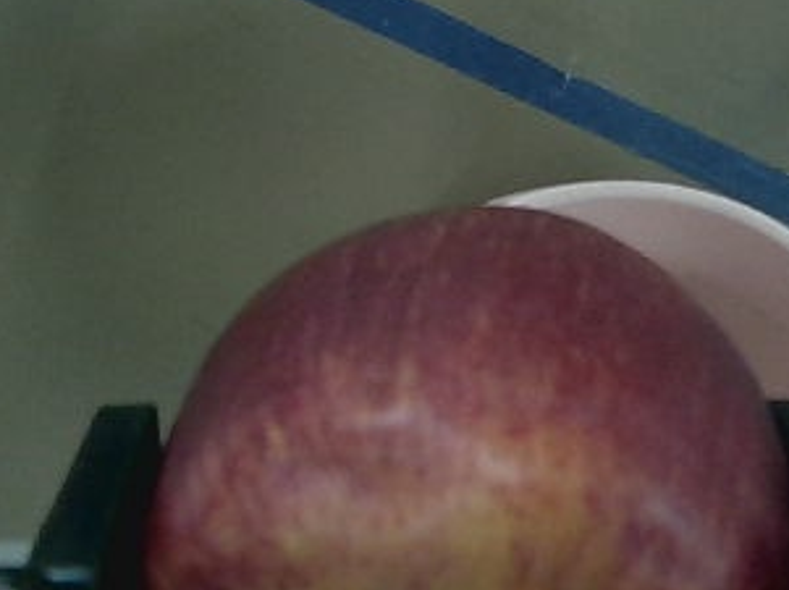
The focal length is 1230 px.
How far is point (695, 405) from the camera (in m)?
0.132
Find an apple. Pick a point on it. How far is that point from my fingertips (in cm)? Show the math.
Where the fingertips would meet: pixel (455, 465), depth ≈ 15.9 cm
Apple: pixel (470, 528), depth ≈ 11.9 cm
Ahead = object depth - fingertip depth = 11.9 - 15.9 = -4.0 cm
Right of the fingertips ≈ -0.1 cm
Down from the fingertips ≈ -0.4 cm
Total distance = sqrt(ahead^2 + right^2 + down^2) = sqrt((-4.0)^2 + (-0.1)^2 + (-0.4)^2) = 4.0 cm
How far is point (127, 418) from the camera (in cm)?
14.7
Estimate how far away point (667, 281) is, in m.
0.154
